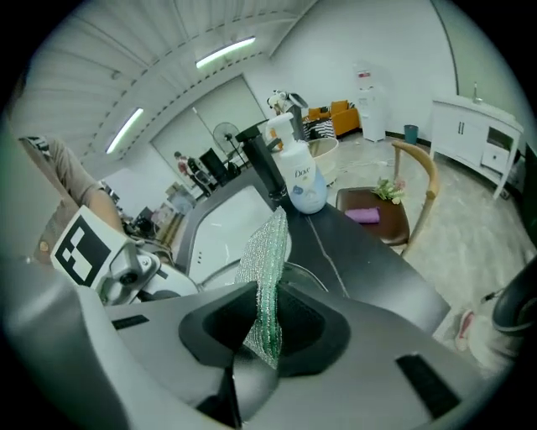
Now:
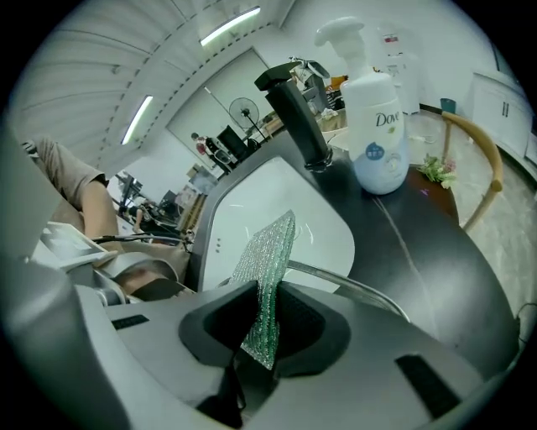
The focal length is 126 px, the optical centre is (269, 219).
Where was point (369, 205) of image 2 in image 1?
[303, 221]
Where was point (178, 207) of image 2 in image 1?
[154, 225]
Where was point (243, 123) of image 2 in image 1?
[225, 147]
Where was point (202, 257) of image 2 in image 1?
[186, 267]
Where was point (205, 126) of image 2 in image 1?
[189, 146]
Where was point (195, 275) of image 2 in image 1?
hidden
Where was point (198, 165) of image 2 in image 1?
[178, 184]
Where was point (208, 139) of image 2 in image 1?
[190, 159]
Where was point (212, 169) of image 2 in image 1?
[192, 188]
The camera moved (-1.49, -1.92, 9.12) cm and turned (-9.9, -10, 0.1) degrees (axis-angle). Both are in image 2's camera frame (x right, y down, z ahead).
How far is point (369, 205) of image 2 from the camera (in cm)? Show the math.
Same point in image 1: (303, 221)
Lens distortion: too large to triangulate
Depth by eye ≈ 12.9 cm
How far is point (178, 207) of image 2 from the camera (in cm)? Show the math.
Same point in image 1: (154, 225)
Lens distortion: too large to triangulate
Depth by eye ≈ 325.5 cm
